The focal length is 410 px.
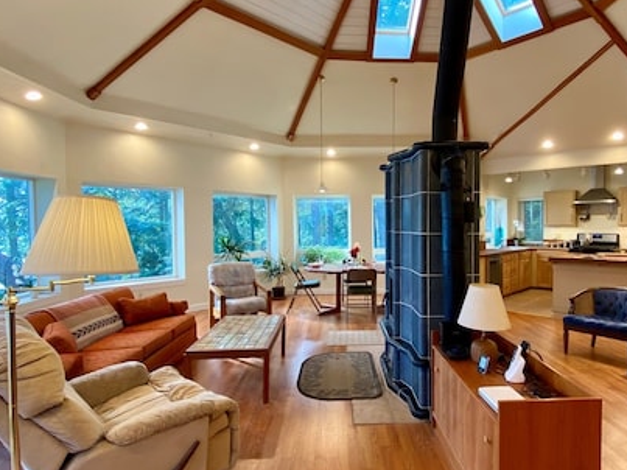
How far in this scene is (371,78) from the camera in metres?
6.03

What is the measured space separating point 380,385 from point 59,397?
2.57 metres

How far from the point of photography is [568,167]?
6853mm

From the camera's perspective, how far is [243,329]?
13.8 feet

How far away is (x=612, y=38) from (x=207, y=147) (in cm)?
600

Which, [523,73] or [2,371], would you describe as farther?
[523,73]

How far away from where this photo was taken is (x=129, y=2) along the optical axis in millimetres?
4071

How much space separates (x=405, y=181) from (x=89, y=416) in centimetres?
268

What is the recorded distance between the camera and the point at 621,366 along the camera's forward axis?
3858 mm

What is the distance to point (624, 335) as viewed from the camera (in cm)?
370

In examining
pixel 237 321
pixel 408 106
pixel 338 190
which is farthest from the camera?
pixel 338 190

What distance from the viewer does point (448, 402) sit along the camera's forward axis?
99.3 inches

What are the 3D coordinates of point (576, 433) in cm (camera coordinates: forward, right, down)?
(165, 115, 86)

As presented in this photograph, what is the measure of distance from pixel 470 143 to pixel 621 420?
237 centimetres

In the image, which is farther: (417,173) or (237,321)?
(237,321)

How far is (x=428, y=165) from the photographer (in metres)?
2.98

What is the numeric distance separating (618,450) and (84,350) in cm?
414

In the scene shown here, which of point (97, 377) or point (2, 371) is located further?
point (97, 377)

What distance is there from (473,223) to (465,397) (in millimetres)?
1274

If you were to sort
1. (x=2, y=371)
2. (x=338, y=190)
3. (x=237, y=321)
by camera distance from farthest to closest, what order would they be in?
(x=338, y=190) > (x=237, y=321) > (x=2, y=371)

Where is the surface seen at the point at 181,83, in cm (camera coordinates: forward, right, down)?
(553, -163, -194)

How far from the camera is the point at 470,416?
2.08 metres

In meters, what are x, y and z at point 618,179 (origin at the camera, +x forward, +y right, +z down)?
(7.14, 5.81, -1.05)
